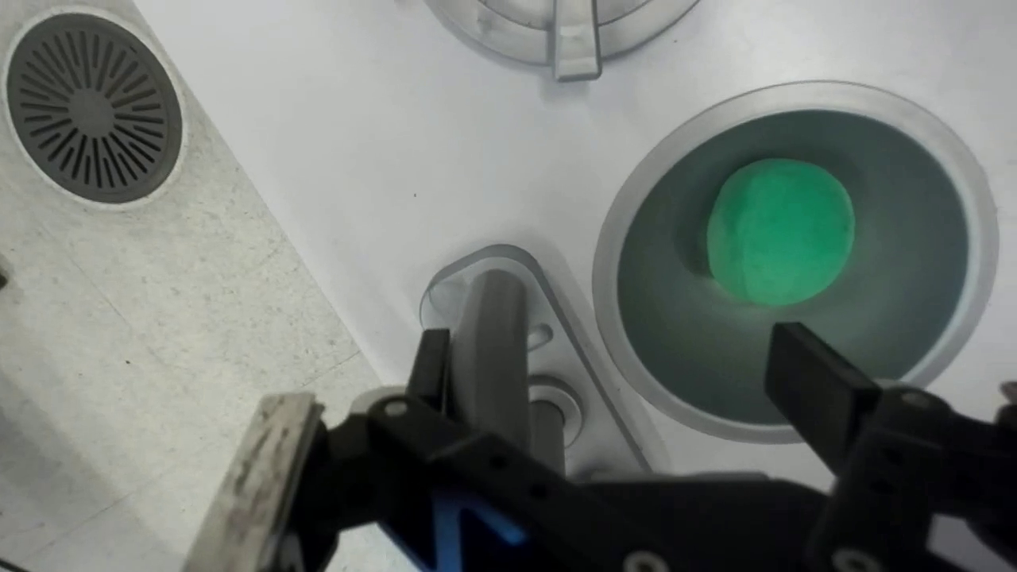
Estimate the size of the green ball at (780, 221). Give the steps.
Physical size ≈ 7.1 cm
Endpoints: (780, 159), (780, 306)
Size in the image = 306 - 159 = 147 px
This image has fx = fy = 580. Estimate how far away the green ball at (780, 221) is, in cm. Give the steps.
Depth = focal length * physical size / size in the image = 580 * 7.1 / 147 = 28.0 cm
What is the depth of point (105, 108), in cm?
87.9
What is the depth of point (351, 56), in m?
0.27
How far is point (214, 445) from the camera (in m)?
1.13
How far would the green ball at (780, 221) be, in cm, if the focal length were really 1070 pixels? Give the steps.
Depth = focal length * physical size / size in the image = 1070 * 7.1 / 147 = 51.7 cm
